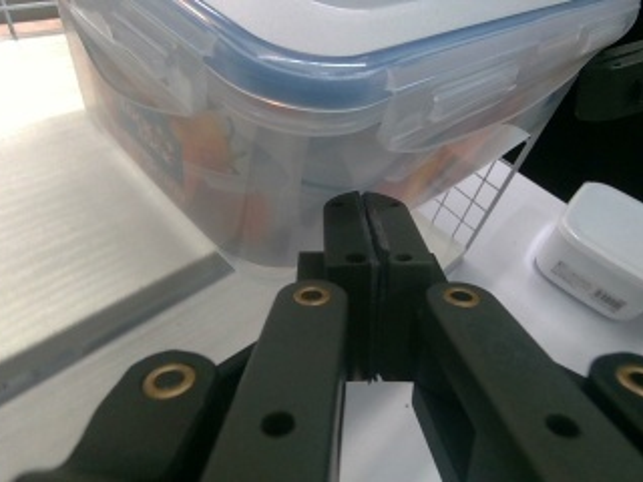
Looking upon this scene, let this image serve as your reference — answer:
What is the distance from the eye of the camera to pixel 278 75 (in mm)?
87

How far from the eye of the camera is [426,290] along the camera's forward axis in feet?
0.28

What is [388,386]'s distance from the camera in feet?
1.08

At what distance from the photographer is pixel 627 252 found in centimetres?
39.0

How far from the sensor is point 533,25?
13.7 centimetres

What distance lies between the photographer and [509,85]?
0.15 meters

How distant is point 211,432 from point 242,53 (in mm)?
70

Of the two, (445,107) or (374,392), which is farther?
(374,392)

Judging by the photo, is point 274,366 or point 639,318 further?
point 639,318

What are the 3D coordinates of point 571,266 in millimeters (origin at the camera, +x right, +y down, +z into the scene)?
(239, 24, 408)

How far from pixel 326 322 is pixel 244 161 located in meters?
0.06

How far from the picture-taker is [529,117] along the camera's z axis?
201 millimetres

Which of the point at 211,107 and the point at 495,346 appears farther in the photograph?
the point at 211,107

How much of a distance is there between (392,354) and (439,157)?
0.10m

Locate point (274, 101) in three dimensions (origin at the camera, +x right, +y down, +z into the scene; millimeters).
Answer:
(-10, -28, 89)

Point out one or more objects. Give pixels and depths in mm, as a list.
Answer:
- small white lidded tub [613, 250]: 389 mm
- container [308, 99]: 88 mm

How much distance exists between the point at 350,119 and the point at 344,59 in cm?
1.2

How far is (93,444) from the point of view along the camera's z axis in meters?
0.05
